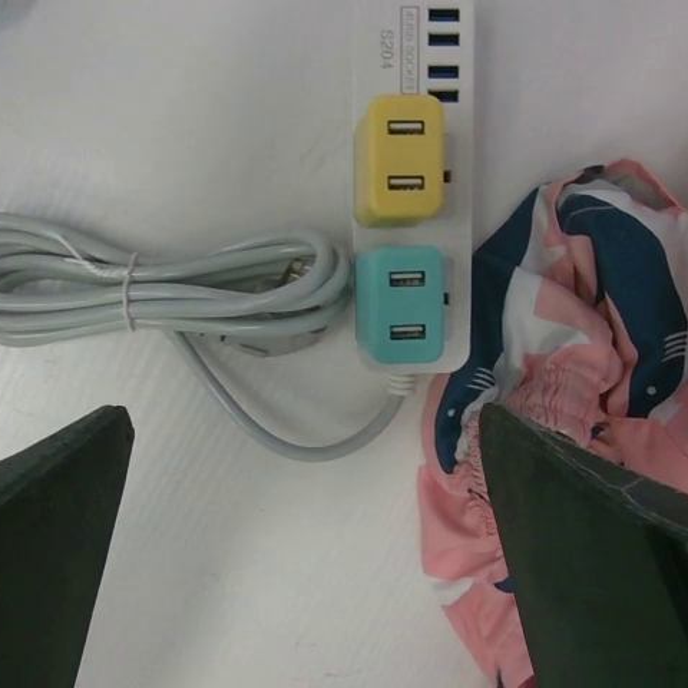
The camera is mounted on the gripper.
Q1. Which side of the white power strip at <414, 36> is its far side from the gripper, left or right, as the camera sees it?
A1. right

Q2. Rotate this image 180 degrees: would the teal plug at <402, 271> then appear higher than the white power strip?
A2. yes

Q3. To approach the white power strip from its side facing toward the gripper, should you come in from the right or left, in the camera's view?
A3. left

